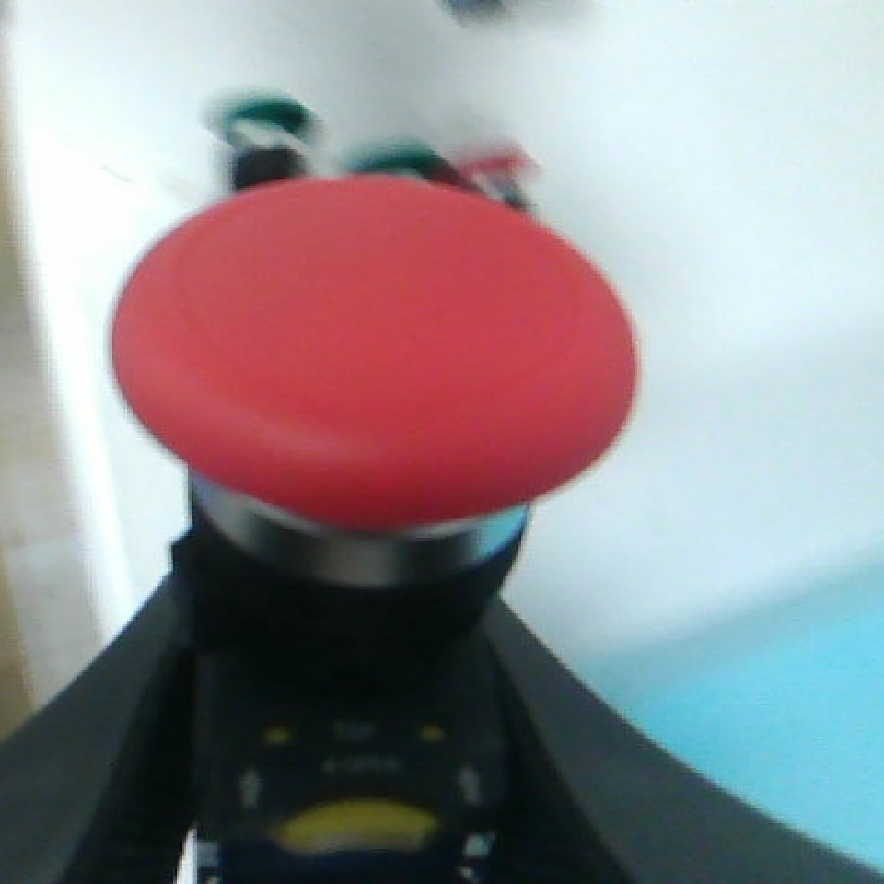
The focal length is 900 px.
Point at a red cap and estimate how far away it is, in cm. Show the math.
Location: (372, 350)
Opposite edges: (113, 353), (636, 353)
Span in the image = 636 − 113 = 523 px
True span ≈ 4.4 cm
Depth = focal length × true span / span in the image = 900 × 4.4 / 523 = 7.6 cm
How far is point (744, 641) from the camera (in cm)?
36.2
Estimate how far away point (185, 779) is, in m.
0.070
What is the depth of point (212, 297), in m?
0.076
